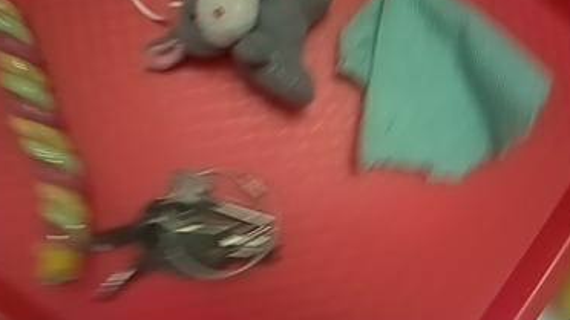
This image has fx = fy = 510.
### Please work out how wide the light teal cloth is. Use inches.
3.9 inches

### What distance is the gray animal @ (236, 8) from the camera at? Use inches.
7.8 inches

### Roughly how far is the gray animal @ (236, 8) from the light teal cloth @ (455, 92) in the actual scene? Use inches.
4.5 inches

